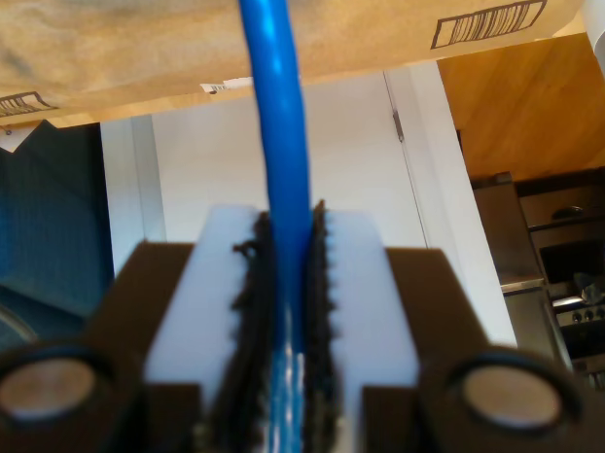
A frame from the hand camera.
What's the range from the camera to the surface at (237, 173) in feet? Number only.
6.4
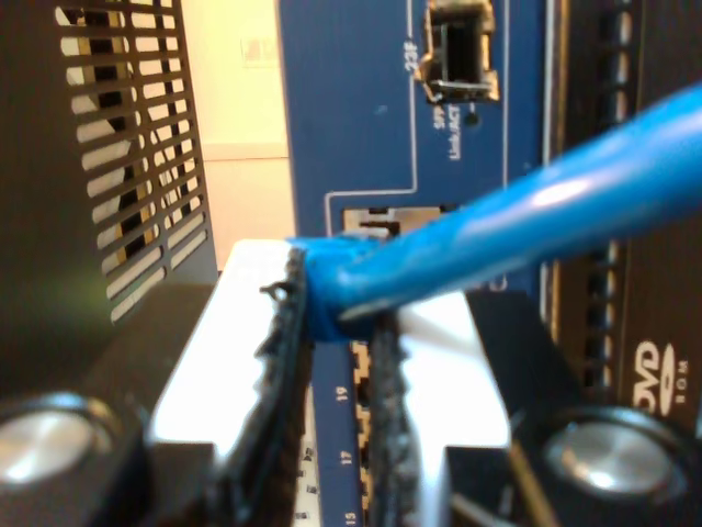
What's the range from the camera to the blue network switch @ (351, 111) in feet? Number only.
0.4
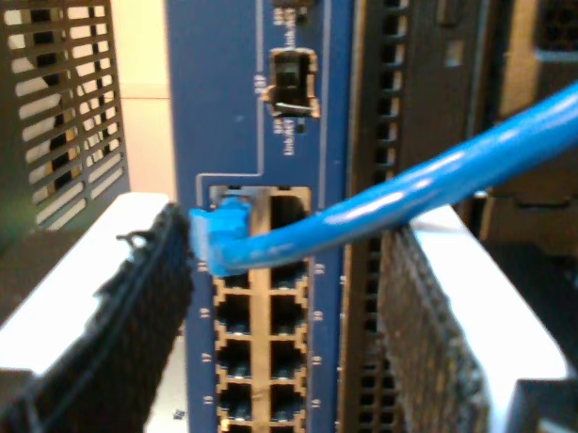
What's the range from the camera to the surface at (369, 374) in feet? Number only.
0.5
